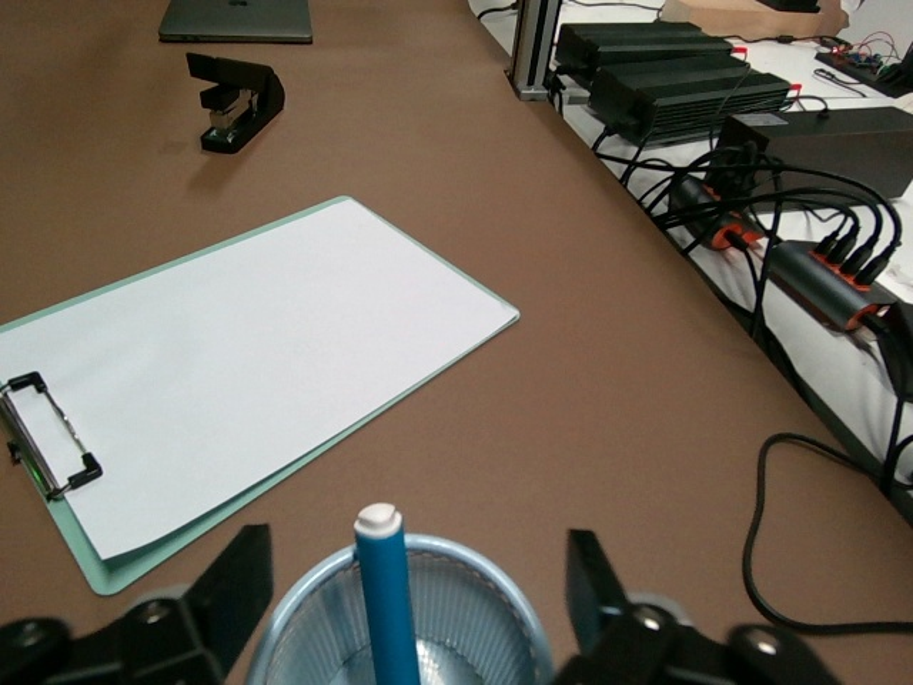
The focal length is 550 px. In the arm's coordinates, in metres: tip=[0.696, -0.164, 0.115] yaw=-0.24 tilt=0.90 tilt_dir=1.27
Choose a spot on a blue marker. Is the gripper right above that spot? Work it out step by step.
Blue marker: pixel (385, 597)
Spot straight below the gripper: (418, 611)
Offset right in the picture ≈ -0.011 m
Offset up in the picture ≈ -0.010 m, ignoring height (the point only appears above the landing spot because of the viewpoint)
Picture right, in the arm's axes = (cos(yaw), sin(yaw)) = (cos(-0.24), sin(-0.24)) = (0.971, -0.238)
Picture up, in the arm's axes = (-sin(yaw), cos(yaw)) = (0.238, 0.971)
Move = offset right · picture right + offset up · picture up = -0.011 · (0.971, -0.238) + (-0.010) · (0.238, 0.971) = (-0.013, -0.007) m
New position = tip + move = (0.696, -0.164) + (-0.013, -0.007) = (0.683, -0.171) m
Distance to move = √((-0.013)² + (-0.007)²) = 0.015 m
Lined up (within 0.02 m)? 0.015 < 0.02, so yes
